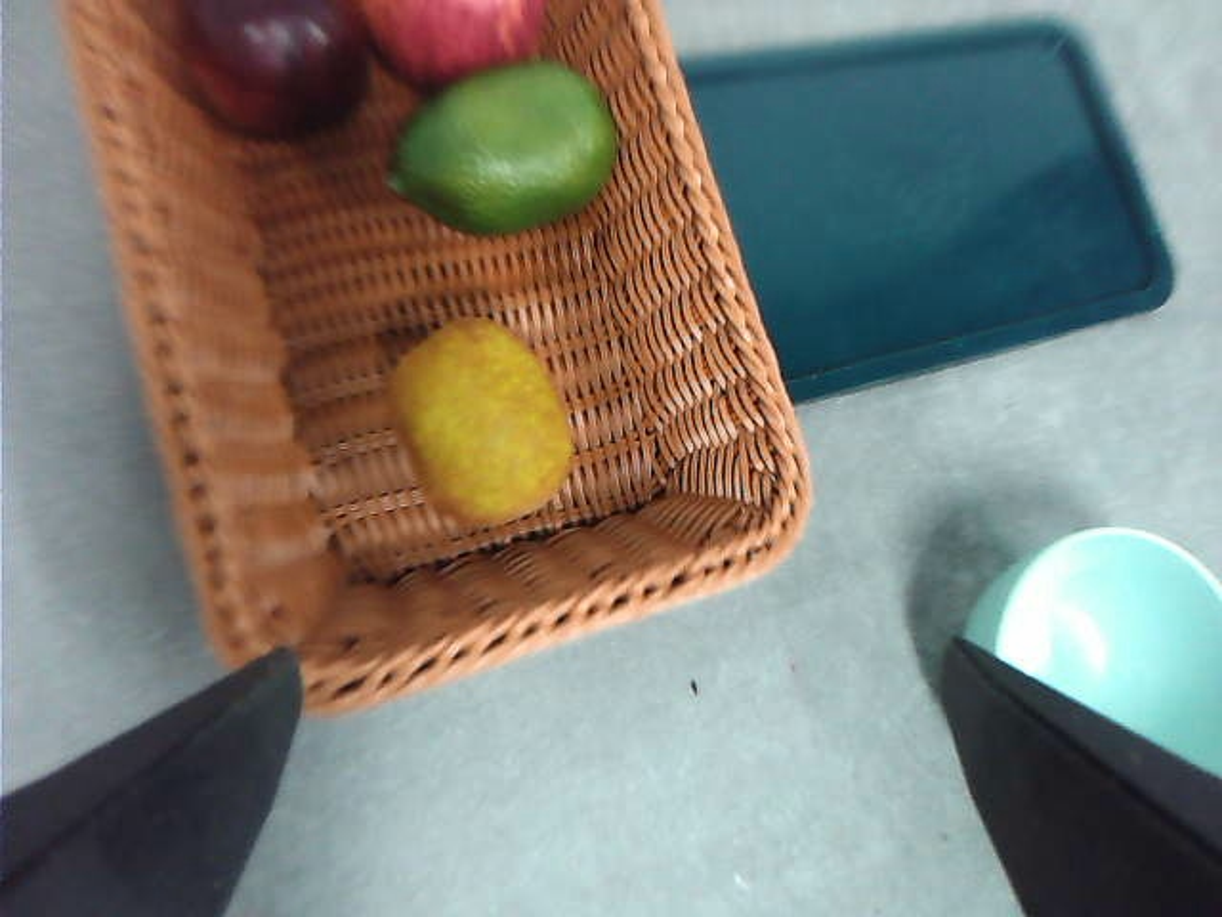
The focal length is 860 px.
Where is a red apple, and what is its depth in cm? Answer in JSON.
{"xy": [455, 29], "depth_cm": 29.9}
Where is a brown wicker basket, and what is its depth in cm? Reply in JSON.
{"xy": [212, 440], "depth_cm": 25.8}
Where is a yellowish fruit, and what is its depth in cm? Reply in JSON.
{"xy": [482, 423], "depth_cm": 27.9}
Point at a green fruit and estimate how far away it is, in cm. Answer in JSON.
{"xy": [510, 146], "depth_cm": 30.1}
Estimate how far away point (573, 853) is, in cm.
31.6
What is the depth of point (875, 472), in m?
0.379
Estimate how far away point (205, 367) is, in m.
0.265
